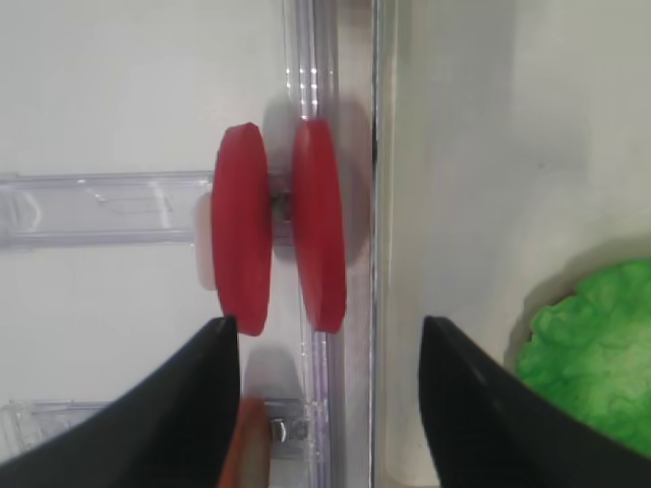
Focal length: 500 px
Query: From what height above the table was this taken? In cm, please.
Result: 23
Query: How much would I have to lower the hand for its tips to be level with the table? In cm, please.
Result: 12
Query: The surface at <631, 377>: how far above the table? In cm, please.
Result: 2
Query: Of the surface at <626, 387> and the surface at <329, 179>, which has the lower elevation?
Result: surface at <626, 387>
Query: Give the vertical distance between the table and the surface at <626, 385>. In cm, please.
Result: 2
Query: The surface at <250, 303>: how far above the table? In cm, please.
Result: 7
